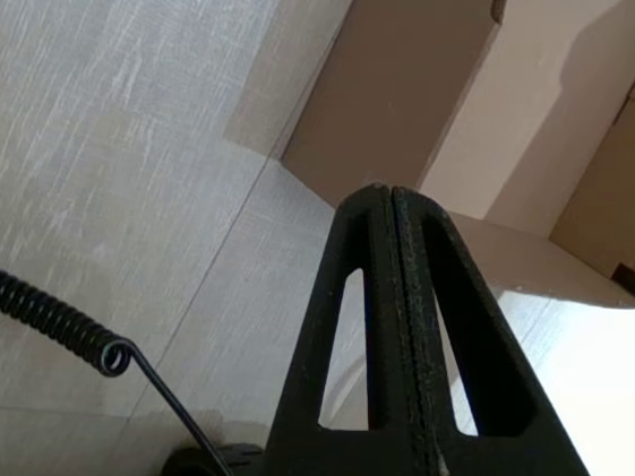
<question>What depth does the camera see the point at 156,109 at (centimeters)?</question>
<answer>38.1 cm</answer>
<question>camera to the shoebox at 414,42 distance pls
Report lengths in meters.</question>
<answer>0.380 m</answer>
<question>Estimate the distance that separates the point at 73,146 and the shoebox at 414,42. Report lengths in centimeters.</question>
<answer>18.1 cm</answer>
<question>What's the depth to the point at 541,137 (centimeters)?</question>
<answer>55.5 cm</answer>
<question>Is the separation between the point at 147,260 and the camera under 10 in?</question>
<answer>no</answer>
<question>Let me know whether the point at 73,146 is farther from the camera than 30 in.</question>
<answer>no</answer>
